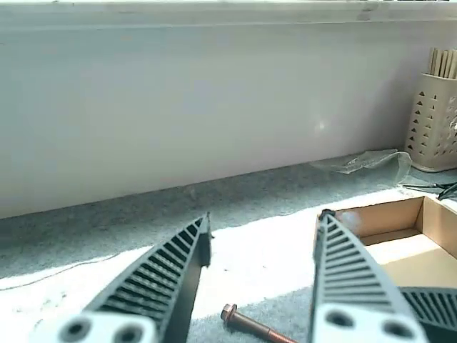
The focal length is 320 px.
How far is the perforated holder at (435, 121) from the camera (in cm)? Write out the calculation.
True size: about 16.8 cm
Edge pixels: (430, 75), (430, 171)
Apparent size = 171 - 75 = 96 px
Distance = focal length * true size / apparent size = 320 * 16.8 / 96 = 56.0 cm
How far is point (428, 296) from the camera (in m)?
0.14
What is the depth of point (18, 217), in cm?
46.2
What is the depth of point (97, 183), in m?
0.48
